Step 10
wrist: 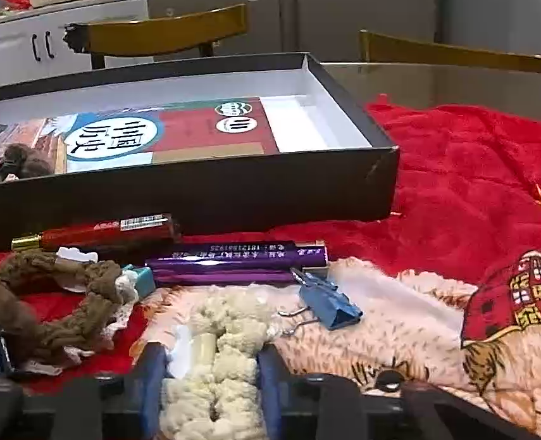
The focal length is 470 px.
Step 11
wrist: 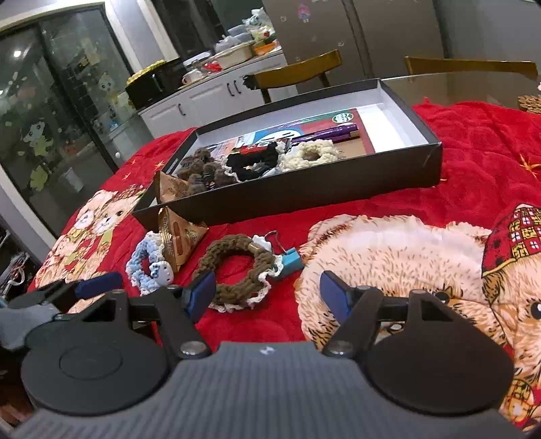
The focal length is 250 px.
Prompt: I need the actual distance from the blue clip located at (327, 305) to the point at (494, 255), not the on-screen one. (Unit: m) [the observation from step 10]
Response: 0.099 m

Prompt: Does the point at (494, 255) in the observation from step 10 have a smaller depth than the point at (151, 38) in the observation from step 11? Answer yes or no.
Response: yes

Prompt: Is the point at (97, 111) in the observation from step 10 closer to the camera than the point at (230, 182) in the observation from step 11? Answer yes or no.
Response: no

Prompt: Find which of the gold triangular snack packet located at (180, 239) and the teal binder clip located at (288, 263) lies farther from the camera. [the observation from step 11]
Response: the gold triangular snack packet

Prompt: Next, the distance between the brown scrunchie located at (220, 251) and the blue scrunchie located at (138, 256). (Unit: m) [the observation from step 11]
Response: 0.093 m

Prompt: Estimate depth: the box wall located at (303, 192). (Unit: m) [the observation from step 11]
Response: 0.210 m

